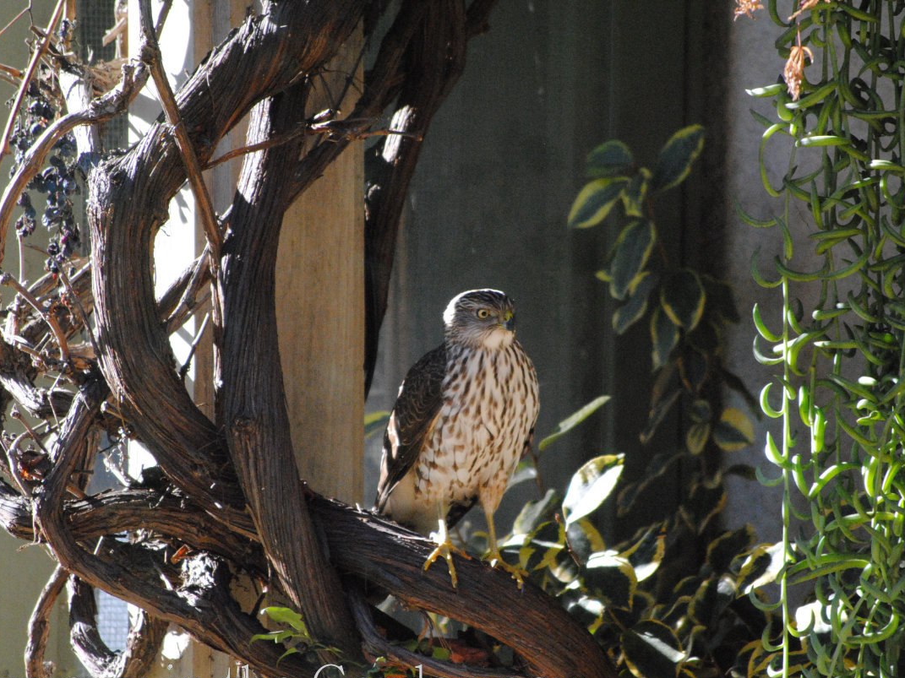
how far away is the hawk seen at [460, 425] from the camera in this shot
138.7 cm.
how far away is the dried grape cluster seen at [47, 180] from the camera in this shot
126.6 cm.
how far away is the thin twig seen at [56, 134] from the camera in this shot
113.8 cm.
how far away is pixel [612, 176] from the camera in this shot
167.6 cm.
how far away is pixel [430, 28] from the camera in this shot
136.1 cm.
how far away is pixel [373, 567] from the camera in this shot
119.8 cm.
